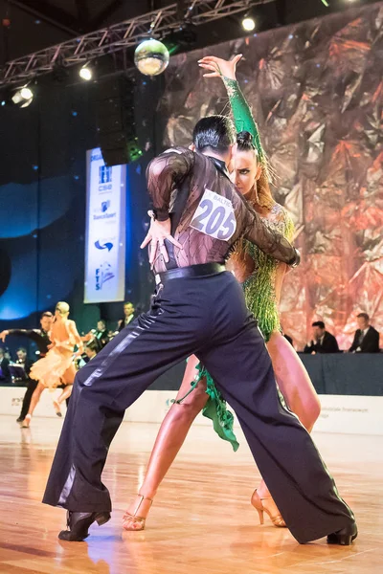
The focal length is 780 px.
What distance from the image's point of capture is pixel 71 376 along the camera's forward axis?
9.95 m

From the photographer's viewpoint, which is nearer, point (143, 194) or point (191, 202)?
point (191, 202)

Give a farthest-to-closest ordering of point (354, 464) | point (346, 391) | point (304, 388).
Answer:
point (346, 391) → point (354, 464) → point (304, 388)

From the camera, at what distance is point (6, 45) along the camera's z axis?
46.5 ft

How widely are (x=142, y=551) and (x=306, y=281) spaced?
10.1 meters

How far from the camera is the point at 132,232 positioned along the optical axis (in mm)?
14281

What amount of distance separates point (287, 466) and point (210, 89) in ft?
38.7

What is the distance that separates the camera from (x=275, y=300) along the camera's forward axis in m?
3.25

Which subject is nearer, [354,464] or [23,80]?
[354,464]

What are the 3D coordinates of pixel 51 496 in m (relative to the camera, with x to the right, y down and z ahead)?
(-0.46, 0.68, 2.55)

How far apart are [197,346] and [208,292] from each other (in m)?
0.18

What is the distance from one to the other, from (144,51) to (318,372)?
4390 millimetres

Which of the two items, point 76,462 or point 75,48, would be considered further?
point 75,48

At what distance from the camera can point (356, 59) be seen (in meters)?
12.0

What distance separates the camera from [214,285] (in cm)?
259

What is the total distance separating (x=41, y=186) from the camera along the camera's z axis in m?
16.3

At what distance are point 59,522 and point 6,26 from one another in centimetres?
1242

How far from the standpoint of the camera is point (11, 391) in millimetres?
12156

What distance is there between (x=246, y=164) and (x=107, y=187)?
1183 centimetres

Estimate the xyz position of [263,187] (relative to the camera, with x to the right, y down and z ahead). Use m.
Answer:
(0.31, -0.42, 3.33)

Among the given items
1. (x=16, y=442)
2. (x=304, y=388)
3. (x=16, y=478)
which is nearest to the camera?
(x=304, y=388)

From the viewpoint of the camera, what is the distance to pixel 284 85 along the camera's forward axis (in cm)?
1270

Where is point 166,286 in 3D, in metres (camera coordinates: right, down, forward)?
(-0.08, 0.00, 2.62)
